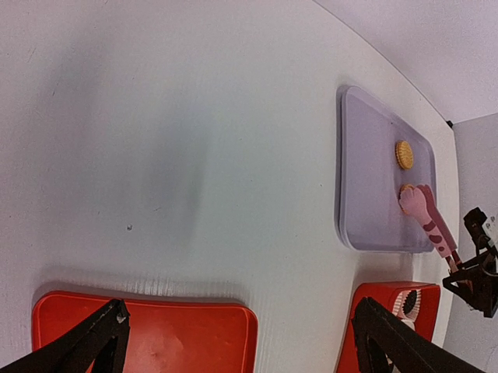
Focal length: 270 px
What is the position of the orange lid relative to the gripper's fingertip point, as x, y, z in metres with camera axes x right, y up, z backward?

(-0.051, -0.076, -0.096)

